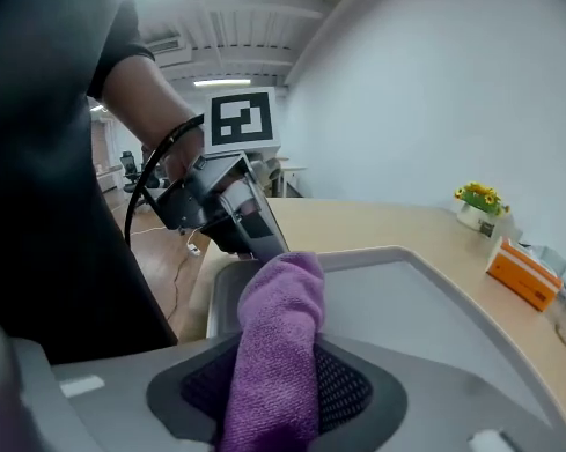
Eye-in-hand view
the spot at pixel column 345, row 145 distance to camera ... 1685 mm
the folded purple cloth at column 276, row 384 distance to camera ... 57 mm
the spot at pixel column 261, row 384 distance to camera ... 56 mm
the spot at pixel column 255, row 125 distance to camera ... 136 mm
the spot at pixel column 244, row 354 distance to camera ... 68 mm
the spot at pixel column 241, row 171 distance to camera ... 143 mm
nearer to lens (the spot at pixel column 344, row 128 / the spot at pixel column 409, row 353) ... The spot at pixel column 409, row 353
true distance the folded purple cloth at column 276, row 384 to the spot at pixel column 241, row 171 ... 147 mm
